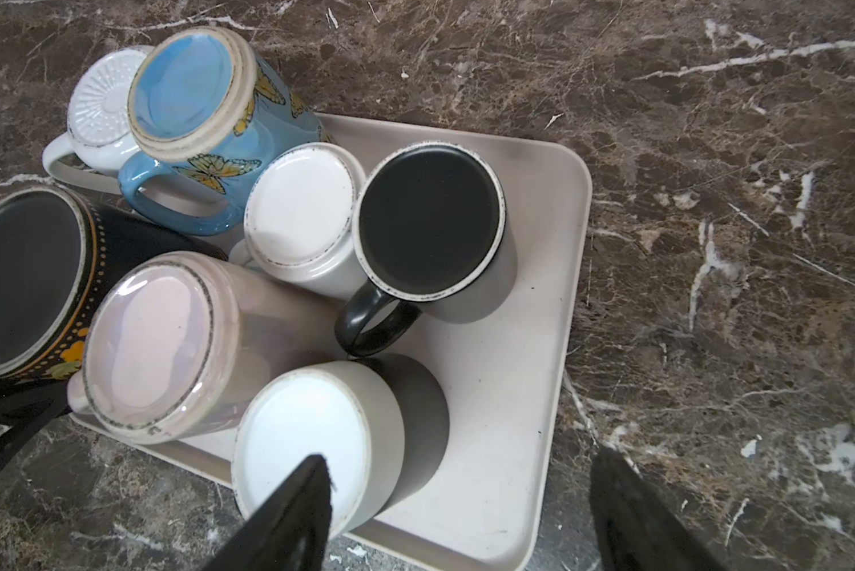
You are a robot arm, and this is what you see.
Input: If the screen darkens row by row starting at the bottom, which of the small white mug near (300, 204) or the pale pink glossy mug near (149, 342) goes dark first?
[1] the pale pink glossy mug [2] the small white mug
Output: [1] the pale pink glossy mug
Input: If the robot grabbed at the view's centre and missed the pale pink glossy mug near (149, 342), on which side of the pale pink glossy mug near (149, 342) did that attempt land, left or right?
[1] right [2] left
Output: [1] right
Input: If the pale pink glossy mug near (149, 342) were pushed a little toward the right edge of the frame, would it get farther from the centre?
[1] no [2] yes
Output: [1] no
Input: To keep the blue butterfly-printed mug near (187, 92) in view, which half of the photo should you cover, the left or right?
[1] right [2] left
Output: [1] right
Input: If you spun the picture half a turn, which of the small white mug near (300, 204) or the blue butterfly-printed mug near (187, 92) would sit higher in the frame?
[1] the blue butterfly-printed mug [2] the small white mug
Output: [2] the small white mug
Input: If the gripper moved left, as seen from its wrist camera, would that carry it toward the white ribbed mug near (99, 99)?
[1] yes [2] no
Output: [1] yes
